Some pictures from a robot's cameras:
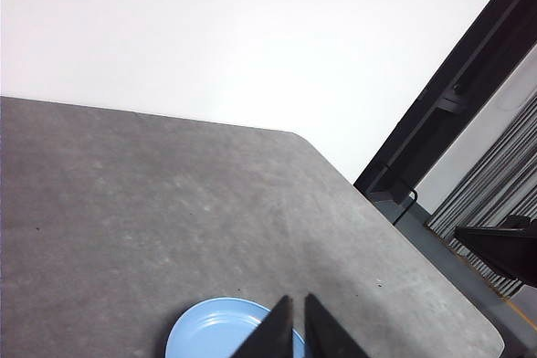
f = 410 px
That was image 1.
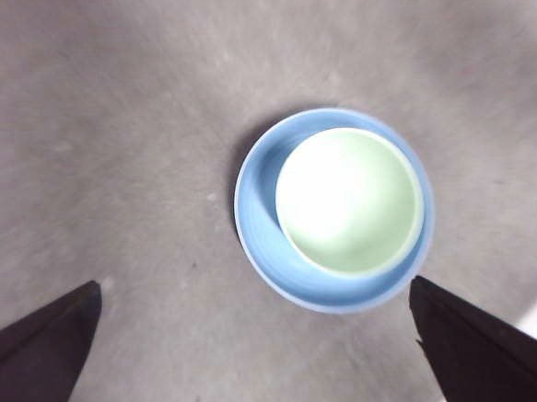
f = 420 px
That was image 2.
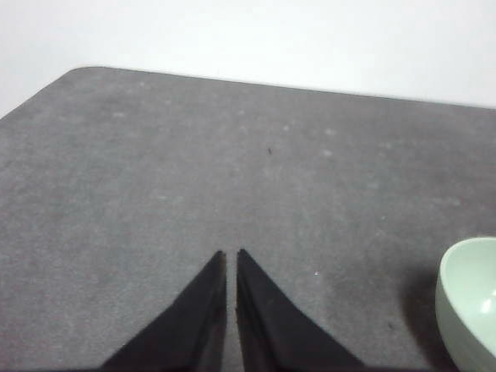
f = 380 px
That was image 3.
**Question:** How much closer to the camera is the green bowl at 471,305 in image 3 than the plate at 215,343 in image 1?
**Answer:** 22.0 cm.

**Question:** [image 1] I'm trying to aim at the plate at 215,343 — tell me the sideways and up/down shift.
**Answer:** Left: 10.3 cm, down: 26.0 cm.

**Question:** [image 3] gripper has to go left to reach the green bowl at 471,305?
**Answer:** No.

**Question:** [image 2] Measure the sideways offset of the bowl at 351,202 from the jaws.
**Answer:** Right: 9.7 cm.

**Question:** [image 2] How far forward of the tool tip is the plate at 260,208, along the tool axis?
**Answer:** 28.1 cm.

